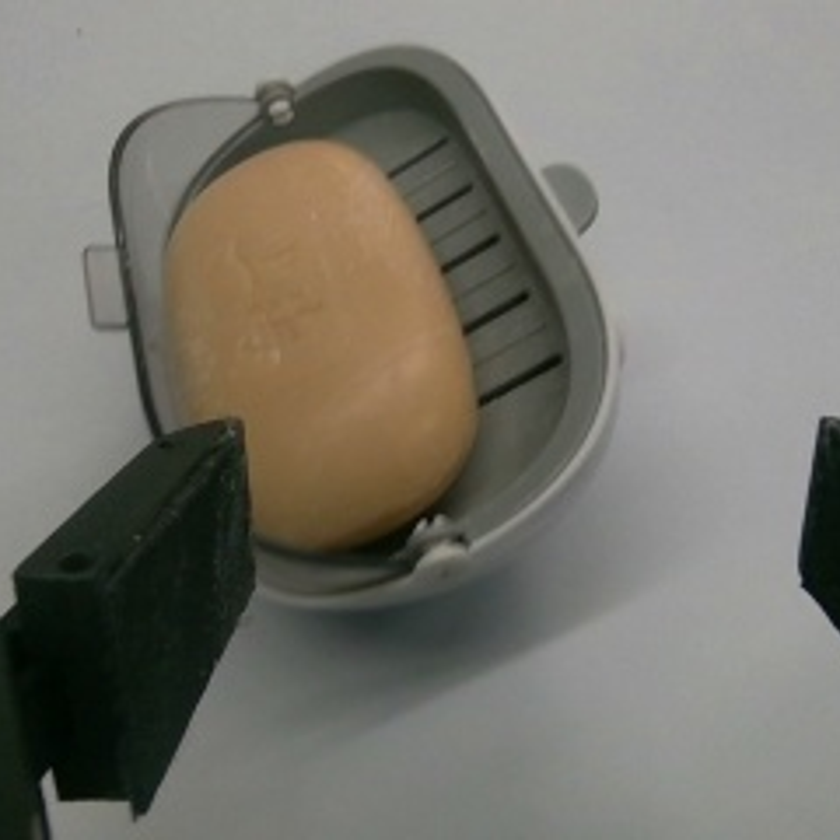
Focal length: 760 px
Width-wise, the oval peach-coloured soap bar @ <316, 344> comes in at 5 centimeters.
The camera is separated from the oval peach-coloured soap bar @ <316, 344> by 14 centimeters.
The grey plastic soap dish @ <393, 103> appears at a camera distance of 19 centimeters.
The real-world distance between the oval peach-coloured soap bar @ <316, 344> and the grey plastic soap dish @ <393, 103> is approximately 8 centimeters.
